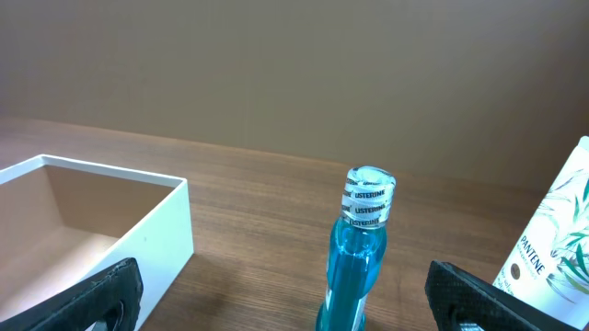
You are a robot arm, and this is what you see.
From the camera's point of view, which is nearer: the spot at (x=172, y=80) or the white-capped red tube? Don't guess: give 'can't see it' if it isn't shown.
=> can't see it
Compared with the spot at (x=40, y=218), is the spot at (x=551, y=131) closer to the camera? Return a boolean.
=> false
